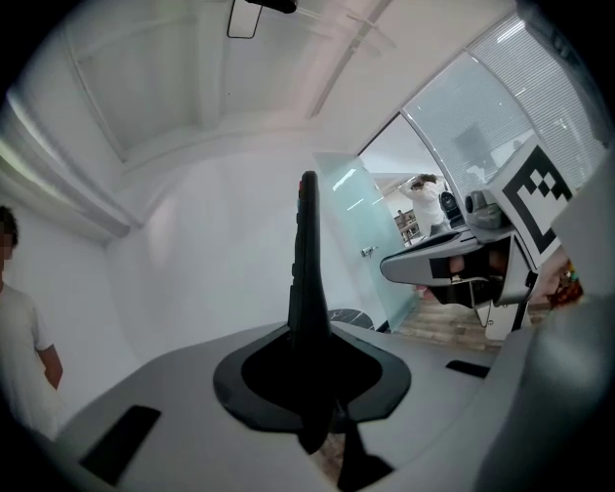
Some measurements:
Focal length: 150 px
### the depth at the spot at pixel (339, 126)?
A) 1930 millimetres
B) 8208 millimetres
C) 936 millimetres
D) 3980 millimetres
A

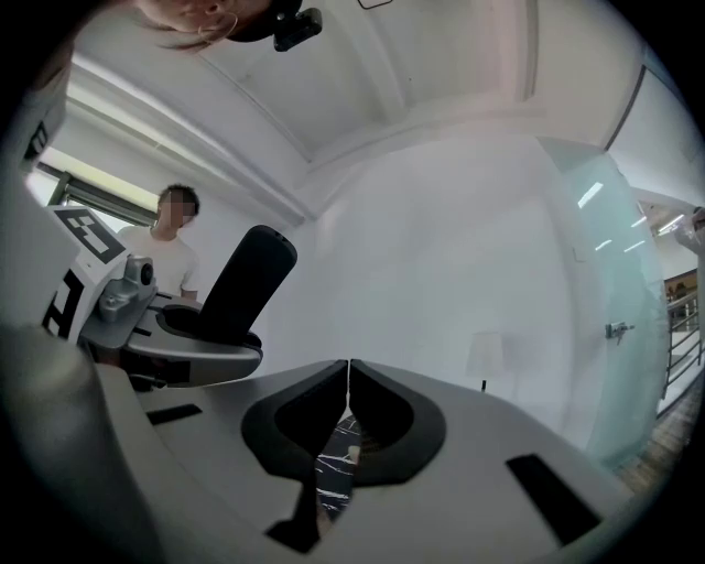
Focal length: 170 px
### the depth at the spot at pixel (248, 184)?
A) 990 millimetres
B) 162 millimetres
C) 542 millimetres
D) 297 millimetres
A

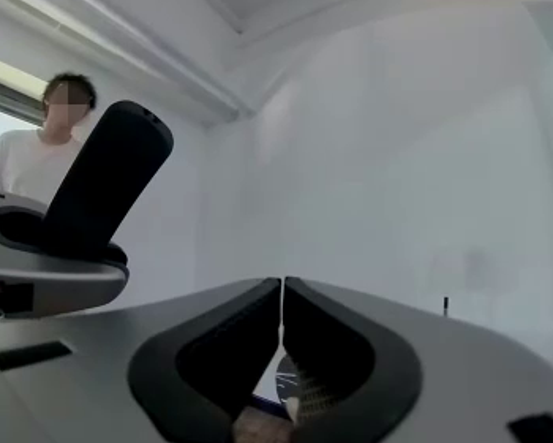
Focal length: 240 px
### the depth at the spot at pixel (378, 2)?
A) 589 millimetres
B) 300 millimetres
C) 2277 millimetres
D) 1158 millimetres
D

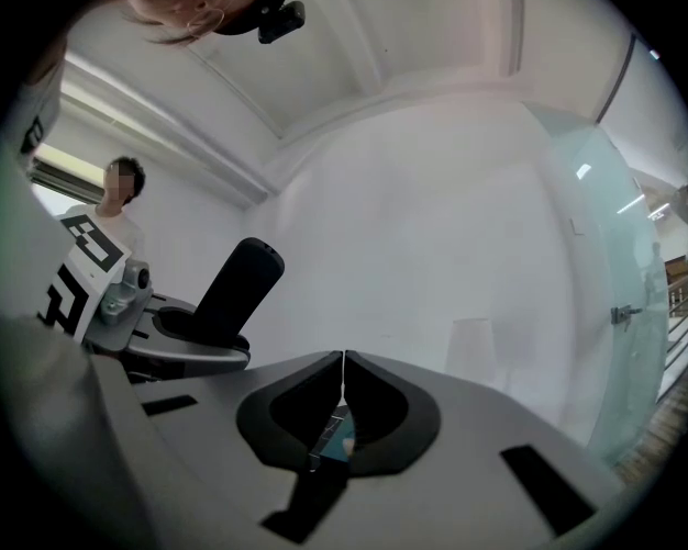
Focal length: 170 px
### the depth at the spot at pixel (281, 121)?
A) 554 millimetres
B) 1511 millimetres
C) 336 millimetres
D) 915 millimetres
B

